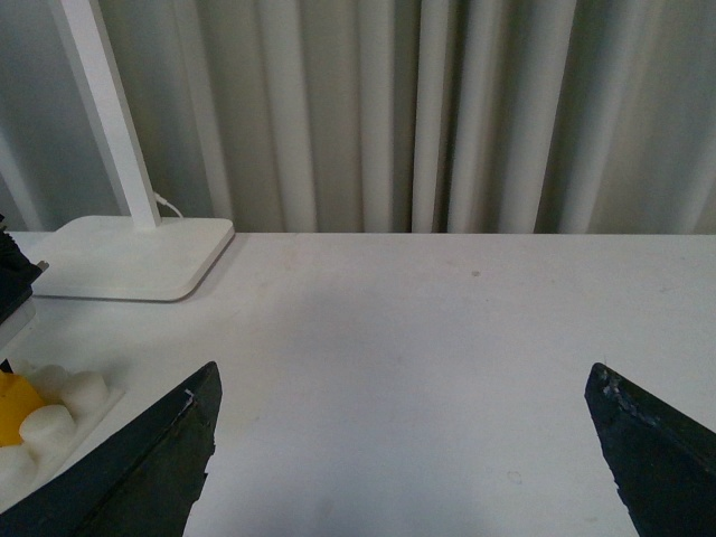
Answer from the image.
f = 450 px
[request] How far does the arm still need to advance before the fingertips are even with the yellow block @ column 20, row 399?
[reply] 11 centimetres
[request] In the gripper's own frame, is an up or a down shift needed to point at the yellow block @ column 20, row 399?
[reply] down
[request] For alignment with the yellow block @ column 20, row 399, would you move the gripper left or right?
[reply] left
